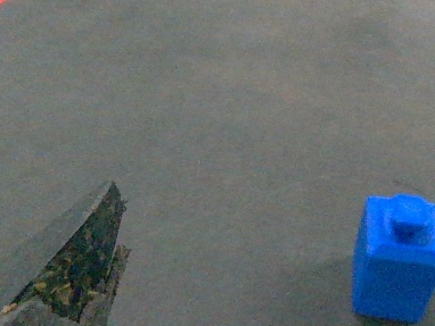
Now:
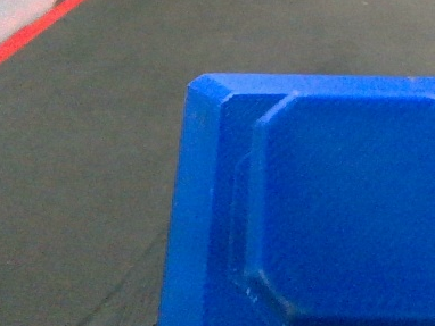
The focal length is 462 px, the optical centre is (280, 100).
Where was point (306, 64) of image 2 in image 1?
[338, 18]
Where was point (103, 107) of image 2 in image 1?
[103, 60]
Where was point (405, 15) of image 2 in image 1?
out of view
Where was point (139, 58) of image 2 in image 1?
[148, 6]
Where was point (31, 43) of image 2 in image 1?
out of view
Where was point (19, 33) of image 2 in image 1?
out of view
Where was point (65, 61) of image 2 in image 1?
[66, 7]
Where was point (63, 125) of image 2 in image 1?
[56, 80]
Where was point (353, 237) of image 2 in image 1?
out of view
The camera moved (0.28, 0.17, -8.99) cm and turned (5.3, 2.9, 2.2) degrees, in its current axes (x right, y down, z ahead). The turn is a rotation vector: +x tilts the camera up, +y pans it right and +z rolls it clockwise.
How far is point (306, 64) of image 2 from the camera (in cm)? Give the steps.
Same point in image 1: (338, 18)
Lens distortion: small
With the camera's turn undone = (338, 18) rotated by (-5.3, -2.9, -2.2) degrees = (311, 60)
Parallax in x = 311 − 306 = 5 px, too small to triangulate
Depth ≈ 76.6 cm
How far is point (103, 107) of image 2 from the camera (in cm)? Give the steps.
Same point in image 1: (103, 60)
Lens distortion: small
With the camera's turn undone = (103, 60) rotated by (-5.3, -2.9, -2.2) degrees = (76, 110)
Parallax in x = 76 − 103 = -27 px
Pixels from centre = 76 − 280 = -204 px
Depth = (focal length × move right − pixels from centre × move ahead) / parallax = (462 × 0.28 − (-204) × (-8.99)) / (-27) = (129.36 − 1833.96) / (-27) = -1704.6 / (-27) = 63.1 cm
